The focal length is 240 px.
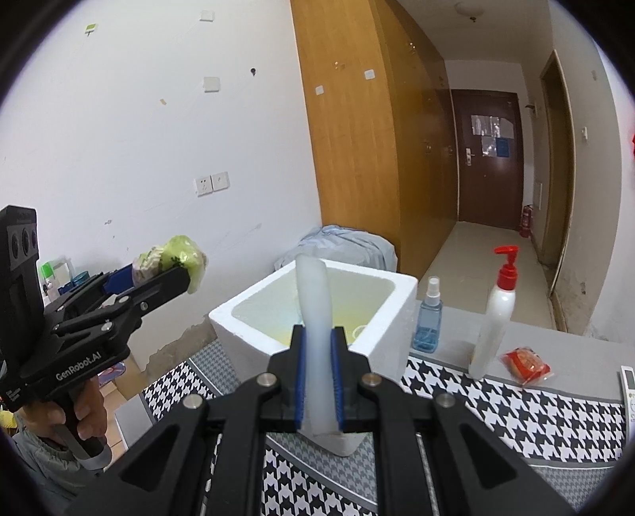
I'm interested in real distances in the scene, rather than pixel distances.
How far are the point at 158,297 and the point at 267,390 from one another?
3.75 inches

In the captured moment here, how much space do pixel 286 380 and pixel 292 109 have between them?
1.587 metres

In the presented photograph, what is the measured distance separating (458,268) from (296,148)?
1.756 m

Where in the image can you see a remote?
(629, 385)

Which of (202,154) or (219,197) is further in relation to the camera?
(219,197)

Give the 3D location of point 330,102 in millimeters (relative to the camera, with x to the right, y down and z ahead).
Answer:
(74, -1026, 1231)

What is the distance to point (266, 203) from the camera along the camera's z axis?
1.299 m

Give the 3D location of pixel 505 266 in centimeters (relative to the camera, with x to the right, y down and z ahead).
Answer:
(22.9, -0.4, 23.3)

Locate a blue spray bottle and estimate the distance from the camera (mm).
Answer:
(428, 317), 336 mm

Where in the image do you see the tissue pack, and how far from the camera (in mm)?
[178,254], 136 mm

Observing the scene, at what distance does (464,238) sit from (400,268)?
1786 mm

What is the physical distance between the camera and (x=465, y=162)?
109.86 inches

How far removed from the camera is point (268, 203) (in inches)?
51.72

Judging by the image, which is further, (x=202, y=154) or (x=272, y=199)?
(x=272, y=199)

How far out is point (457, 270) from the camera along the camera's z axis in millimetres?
2007

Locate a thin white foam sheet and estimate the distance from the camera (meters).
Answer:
(313,293), 0.133 meters

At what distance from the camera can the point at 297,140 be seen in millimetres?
1366

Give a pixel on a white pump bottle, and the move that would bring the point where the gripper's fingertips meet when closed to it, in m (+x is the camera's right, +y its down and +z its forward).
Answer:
[496,313], offset (0.216, 0.016, 0.105)

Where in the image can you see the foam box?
[246,317]

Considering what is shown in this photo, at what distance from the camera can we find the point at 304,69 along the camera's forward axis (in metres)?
1.195

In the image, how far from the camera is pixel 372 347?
181 mm

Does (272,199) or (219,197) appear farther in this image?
(272,199)

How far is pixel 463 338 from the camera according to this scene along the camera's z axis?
36.1 centimetres
